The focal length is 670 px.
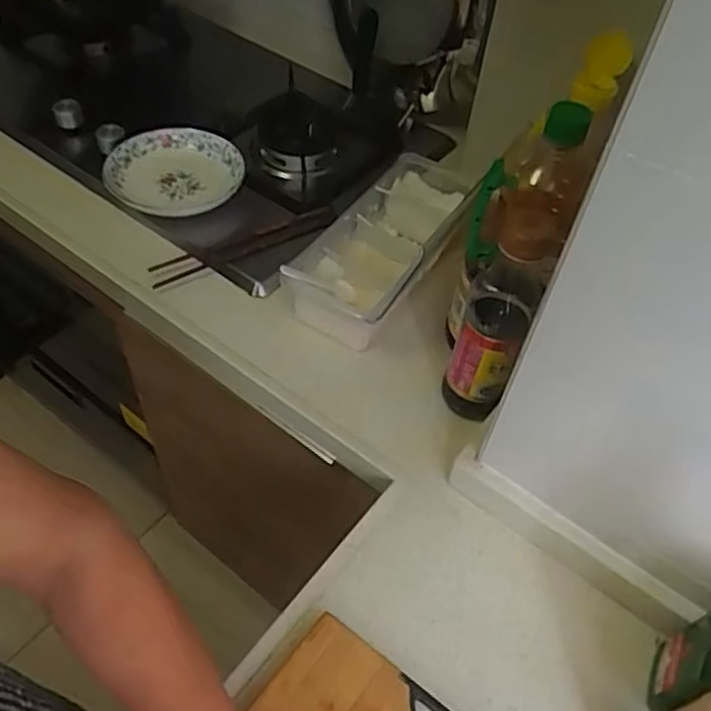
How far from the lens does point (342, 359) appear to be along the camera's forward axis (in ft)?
2.44

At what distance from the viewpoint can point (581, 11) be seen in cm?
80.4

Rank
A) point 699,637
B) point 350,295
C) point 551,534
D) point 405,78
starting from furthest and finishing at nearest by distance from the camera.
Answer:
point 405,78
point 350,295
point 551,534
point 699,637

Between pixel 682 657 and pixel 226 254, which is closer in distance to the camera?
pixel 682 657

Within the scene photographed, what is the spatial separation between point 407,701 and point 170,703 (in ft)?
0.60

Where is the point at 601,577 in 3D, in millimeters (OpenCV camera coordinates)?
(215, 194, 584)

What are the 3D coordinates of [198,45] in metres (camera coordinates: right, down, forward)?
(-0.293, -0.579, 1.247)

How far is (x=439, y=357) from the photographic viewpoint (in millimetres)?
750

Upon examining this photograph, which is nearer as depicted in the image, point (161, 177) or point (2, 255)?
point (161, 177)

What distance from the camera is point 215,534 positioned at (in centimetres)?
120.5

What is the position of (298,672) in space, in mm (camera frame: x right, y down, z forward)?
(-44, 244, 514)

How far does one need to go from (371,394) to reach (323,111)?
2.014 ft

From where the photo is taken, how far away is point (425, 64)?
1085 mm

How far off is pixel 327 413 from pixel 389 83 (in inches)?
24.89

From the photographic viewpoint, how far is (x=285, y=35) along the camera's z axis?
1.18 metres

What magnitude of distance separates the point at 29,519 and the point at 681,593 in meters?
0.49

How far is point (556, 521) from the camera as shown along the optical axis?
0.59 m

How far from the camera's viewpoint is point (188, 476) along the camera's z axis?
3.688 feet

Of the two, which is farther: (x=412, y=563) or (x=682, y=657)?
(x=412, y=563)

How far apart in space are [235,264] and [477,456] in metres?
0.39

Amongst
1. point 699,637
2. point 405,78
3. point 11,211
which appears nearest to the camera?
point 699,637

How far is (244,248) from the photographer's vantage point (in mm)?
841

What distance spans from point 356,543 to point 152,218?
1.680 feet
